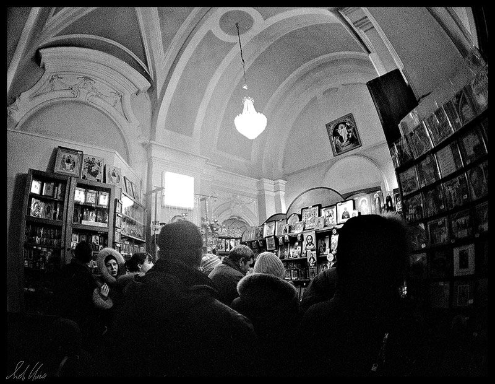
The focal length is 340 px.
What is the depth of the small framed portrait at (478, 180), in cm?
210.7
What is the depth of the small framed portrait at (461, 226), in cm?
226.0
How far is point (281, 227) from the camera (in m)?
7.617
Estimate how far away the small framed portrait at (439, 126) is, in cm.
245.3
